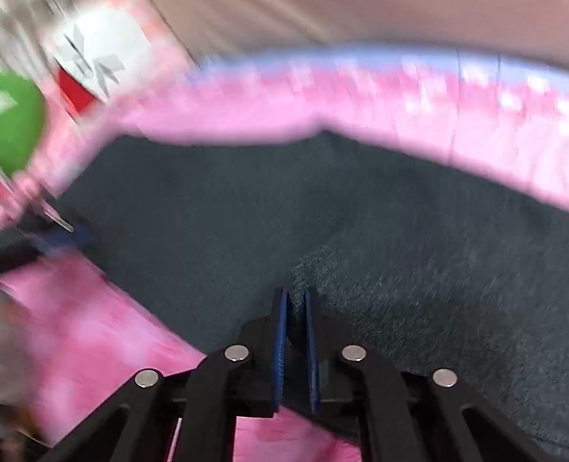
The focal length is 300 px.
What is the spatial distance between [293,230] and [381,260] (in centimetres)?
6.2

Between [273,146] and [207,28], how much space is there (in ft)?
1.638

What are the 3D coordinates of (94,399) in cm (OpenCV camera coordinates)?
(-13.7, 12.2, 15.2)

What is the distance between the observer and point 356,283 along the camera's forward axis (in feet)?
0.497

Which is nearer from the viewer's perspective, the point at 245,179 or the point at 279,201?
the point at 279,201

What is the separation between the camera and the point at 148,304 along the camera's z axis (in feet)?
0.642

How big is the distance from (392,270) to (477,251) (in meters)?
0.054

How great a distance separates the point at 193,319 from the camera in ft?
0.581

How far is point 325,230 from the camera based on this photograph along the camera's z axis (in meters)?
0.183

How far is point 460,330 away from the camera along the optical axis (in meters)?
0.119

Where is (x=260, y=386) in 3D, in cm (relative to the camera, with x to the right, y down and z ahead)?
(-0.7, 4.1, 6.9)

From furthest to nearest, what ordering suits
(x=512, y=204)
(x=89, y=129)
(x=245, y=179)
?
1. (x=89, y=129)
2. (x=245, y=179)
3. (x=512, y=204)

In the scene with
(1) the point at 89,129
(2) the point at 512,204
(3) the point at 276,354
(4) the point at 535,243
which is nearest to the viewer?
(3) the point at 276,354

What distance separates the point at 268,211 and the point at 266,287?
0.198ft

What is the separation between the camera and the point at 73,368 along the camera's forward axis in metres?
0.172

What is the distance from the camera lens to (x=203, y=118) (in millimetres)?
398

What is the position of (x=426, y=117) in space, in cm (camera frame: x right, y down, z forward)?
(15.1, -12.1, 27.1)

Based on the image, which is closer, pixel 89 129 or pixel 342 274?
pixel 342 274

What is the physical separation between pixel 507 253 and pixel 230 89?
464 millimetres

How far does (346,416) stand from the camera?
0.065 metres

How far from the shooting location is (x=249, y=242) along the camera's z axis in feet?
0.651

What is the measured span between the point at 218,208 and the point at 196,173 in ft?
0.188
